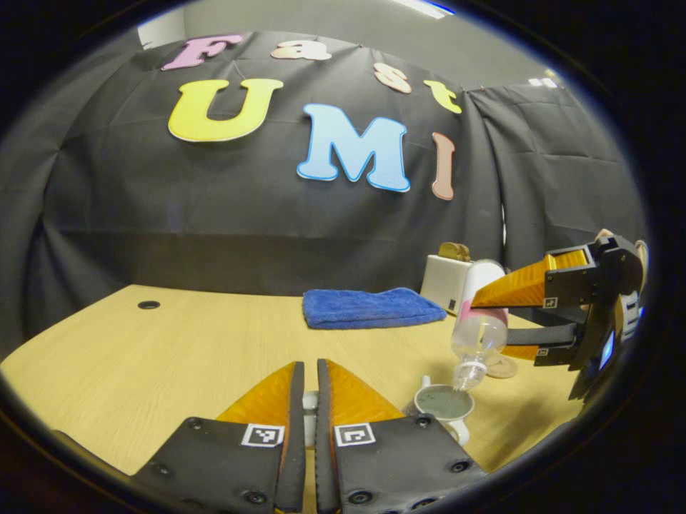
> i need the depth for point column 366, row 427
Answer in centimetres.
Estimated at 6.2 cm.
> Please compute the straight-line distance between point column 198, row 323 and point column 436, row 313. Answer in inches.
Around 22.5 in.
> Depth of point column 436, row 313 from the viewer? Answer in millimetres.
561 mm.
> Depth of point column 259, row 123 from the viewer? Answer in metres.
Somewhere near 0.515 m.
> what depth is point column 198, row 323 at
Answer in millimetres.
Estimated at 366 mm.
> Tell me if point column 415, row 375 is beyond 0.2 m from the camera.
yes
